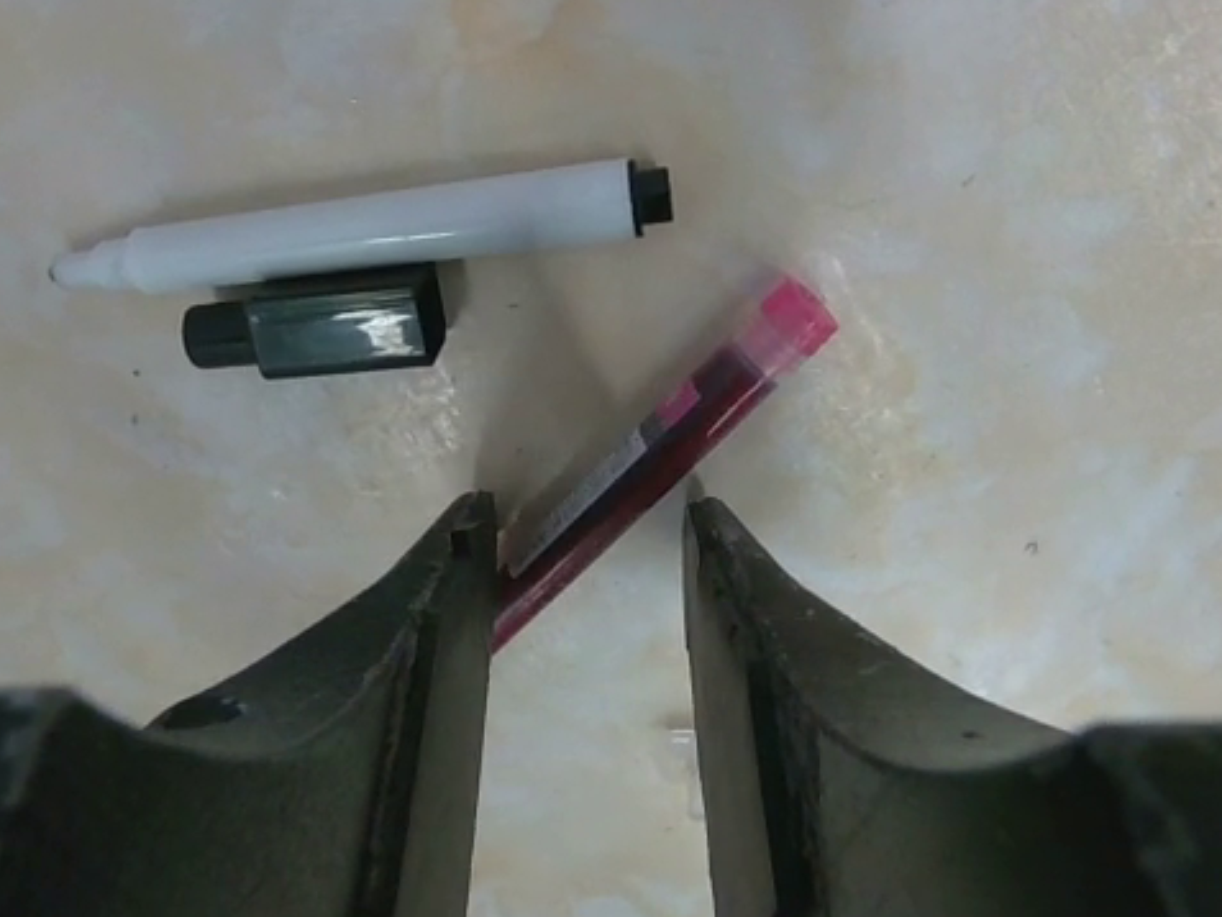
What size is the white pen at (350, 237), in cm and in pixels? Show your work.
Physical span: about 8.4 cm
Opposite edges: (55, 280), (669, 192)
Apparent span = sqrt((669 - 55)^2 + (280 - 192)^2) = 620 px
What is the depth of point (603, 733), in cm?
17.0
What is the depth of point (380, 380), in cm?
14.4
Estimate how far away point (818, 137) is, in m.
0.125
